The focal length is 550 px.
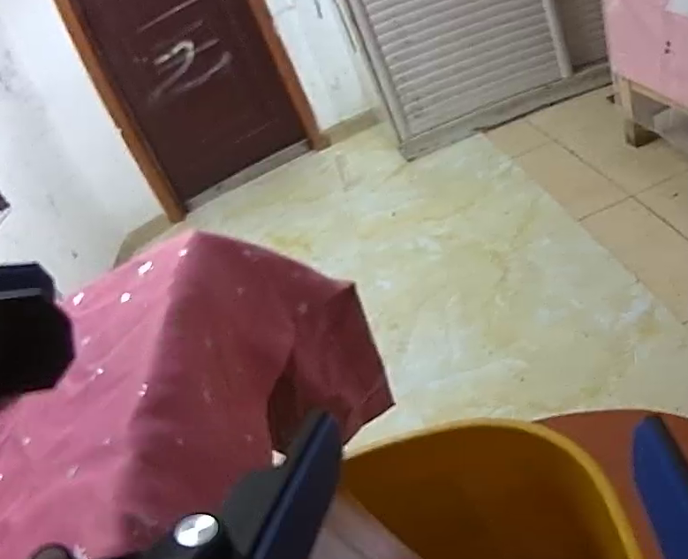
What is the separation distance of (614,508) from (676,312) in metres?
1.002

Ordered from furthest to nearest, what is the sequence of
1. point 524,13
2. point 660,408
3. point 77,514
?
point 524,13 > point 660,408 > point 77,514

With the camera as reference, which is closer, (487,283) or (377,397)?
(377,397)

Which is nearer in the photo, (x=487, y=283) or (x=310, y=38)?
(x=487, y=283)

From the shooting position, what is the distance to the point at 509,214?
155.4 cm

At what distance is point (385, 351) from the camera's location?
1344 mm

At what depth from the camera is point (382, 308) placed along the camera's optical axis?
147.4 centimetres

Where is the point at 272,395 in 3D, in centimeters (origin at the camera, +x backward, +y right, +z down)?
(-39.3, -5.5, 8.3)

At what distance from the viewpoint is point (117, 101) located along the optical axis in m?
2.386

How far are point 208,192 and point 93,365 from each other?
2552 millimetres

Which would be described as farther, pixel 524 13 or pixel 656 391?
pixel 524 13

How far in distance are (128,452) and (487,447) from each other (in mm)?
194

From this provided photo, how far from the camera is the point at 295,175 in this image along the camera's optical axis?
8.223 feet

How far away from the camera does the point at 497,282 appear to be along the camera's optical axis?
53.26 inches

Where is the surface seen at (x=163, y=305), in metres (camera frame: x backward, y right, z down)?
(-0.314, -0.109, 0.015)

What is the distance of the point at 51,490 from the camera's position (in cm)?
22.9

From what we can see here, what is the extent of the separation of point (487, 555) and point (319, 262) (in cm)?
148.4

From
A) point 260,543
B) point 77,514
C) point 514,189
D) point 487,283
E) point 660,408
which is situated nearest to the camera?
point 260,543

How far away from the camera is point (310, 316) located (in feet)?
1.398

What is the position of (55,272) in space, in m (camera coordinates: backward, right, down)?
(-2.017, -1.206, -0.036)

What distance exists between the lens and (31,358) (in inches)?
3.62

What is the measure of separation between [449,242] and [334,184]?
31.69 inches

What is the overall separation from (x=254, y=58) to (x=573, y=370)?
2082 millimetres
